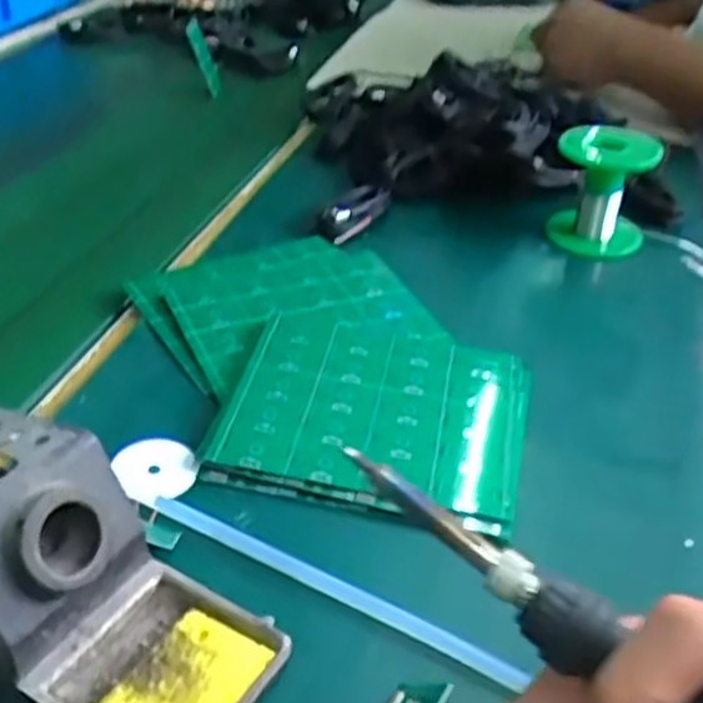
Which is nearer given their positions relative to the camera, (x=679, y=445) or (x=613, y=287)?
(x=679, y=445)

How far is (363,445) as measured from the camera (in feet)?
1.394

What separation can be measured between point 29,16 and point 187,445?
2.550ft

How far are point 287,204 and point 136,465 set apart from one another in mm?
298

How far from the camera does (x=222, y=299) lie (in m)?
0.526

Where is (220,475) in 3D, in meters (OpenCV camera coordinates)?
(-0.062, 0.058, 0.409)

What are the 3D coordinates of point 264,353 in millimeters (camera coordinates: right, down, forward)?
(-48, 1, 473)

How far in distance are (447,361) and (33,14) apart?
78.6 centimetres

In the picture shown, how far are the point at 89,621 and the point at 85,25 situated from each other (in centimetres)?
86.8

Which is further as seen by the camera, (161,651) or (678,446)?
(678,446)

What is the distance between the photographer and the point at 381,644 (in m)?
0.347

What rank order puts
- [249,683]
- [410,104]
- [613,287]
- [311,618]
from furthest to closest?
[410,104], [613,287], [311,618], [249,683]

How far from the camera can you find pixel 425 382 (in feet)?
1.525

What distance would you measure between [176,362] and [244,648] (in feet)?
0.654

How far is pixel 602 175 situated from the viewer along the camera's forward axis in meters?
0.629

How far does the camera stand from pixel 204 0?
3.553 ft

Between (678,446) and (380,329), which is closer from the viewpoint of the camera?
(678,446)

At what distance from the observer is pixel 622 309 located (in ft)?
1.942

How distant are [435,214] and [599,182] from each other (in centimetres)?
12.5

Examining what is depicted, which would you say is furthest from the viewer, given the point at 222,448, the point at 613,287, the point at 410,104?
the point at 410,104

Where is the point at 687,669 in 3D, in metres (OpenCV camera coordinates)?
(0.078, 0.074, 0.205)

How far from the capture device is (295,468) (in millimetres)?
409

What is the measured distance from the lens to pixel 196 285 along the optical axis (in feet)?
1.770
